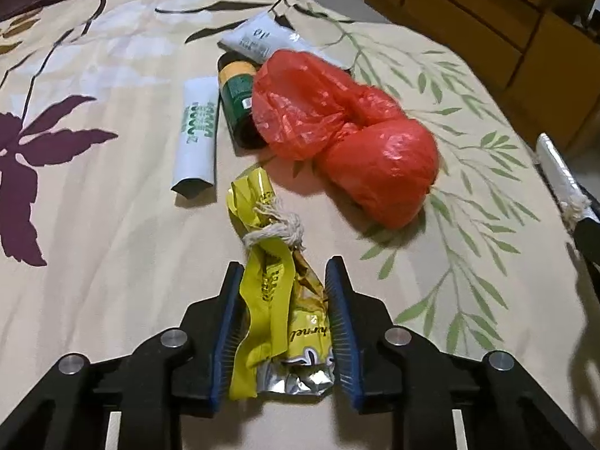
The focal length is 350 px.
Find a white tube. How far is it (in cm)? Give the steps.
Pixel: (197, 140)
Edge pixels: (178, 136), (216, 138)
Apparent span = sqrt((216 - 178)**2 + (138 - 136)**2) = 38 px
True span ~ 1.9 cm
Depth = focal length * true span / apparent span = 350 * 1.9 / 38 = 17.5 cm
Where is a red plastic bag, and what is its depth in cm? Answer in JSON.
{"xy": [347, 134], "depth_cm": 14.6}
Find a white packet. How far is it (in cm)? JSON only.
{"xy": [260, 35], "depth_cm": 21.0}
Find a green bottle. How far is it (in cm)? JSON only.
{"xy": [237, 94], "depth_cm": 17.0}
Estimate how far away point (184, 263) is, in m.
0.134
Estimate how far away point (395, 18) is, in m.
1.556
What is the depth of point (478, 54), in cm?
117.6
